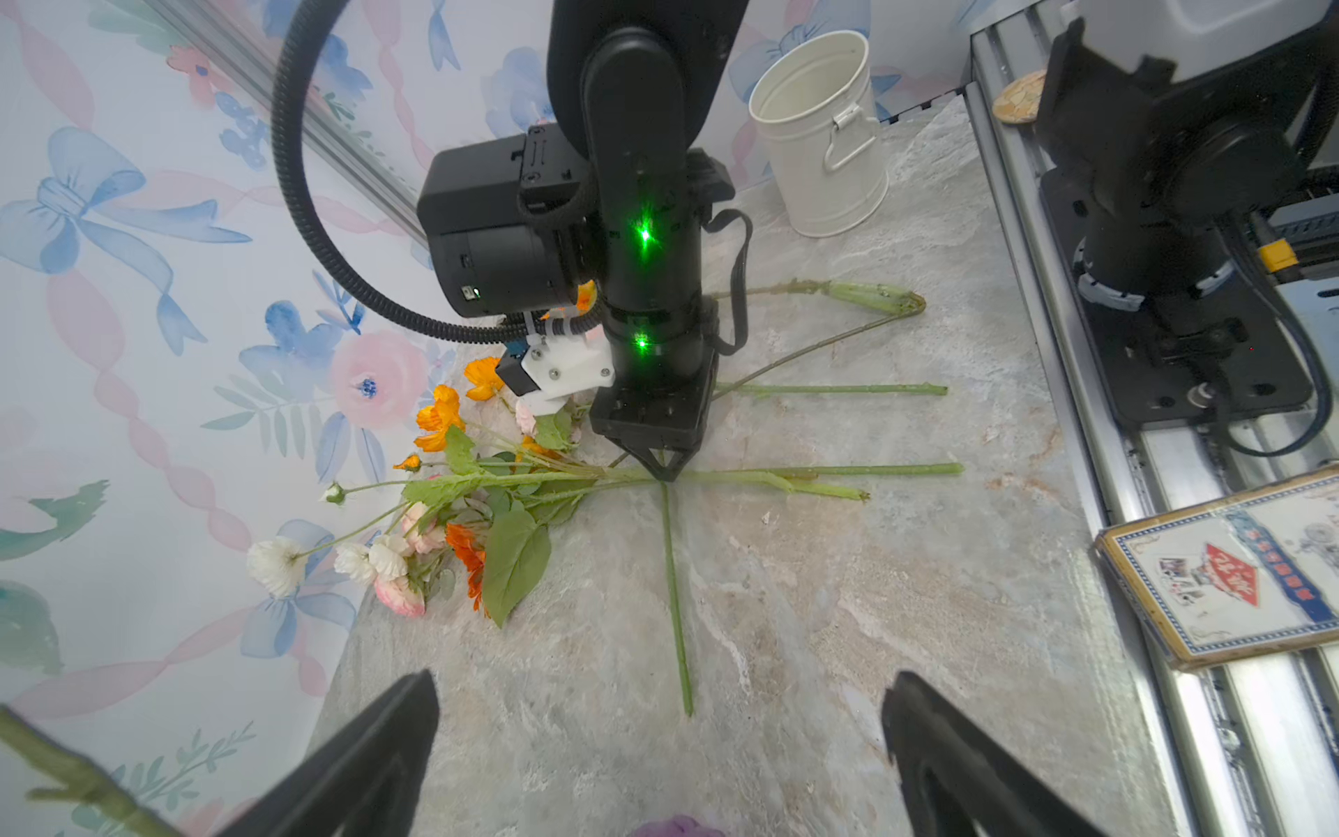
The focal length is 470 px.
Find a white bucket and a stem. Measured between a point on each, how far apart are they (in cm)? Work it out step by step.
White bucket: pixel (811, 132), depth ~ 36.6 cm
Stem: pixel (685, 681), depth ~ 33.0 cm
Offset in the image plane ~ 39.5 cm
Depth offset = 36.6 - 33.0 = 3.6 cm
Distance = sqrt(offset in the image plane**2 + depth offset**2) = sqrt(39.5**2 + 3.6**2) = 39.7 cm
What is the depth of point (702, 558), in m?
0.366
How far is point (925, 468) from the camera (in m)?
0.308
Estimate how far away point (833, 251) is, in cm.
43.2
